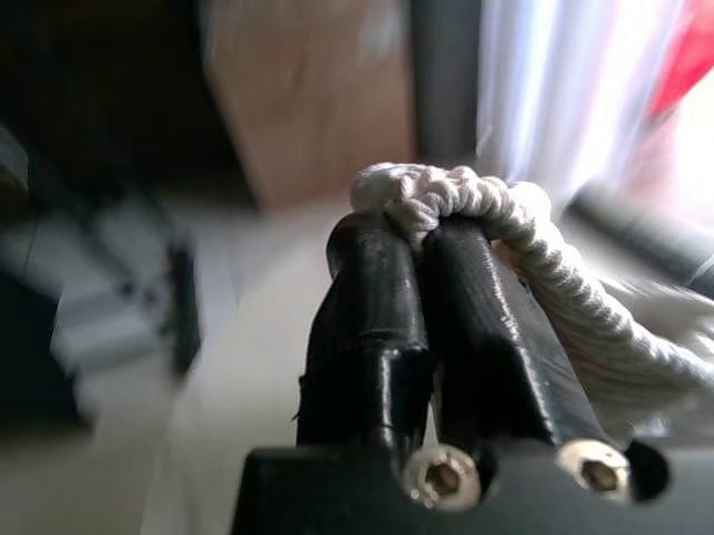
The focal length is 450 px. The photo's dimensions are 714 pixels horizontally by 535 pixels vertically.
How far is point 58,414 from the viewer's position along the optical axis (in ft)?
2.635

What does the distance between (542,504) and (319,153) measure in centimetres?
100.0

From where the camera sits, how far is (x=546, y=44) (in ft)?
2.537

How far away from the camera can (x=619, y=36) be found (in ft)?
2.163

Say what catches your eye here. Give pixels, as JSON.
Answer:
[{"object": "white braided rope", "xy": [502, 223]}]

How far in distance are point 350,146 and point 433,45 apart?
269 mm

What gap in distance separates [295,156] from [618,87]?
0.627m

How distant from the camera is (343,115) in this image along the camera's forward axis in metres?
0.950

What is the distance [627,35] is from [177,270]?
38.51 inches

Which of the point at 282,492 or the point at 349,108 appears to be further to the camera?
the point at 349,108

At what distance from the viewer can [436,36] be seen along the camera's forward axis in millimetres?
862

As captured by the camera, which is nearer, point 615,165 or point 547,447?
point 547,447

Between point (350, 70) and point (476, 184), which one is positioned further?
point (350, 70)

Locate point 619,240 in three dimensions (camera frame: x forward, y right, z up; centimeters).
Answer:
(35.6, 20.9, 1.7)

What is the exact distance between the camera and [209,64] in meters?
0.845

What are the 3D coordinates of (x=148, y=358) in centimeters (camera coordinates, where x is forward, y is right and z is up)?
(89.7, -41.3, -19.3)

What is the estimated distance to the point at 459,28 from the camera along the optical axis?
0.845 m

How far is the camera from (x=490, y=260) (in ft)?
0.228
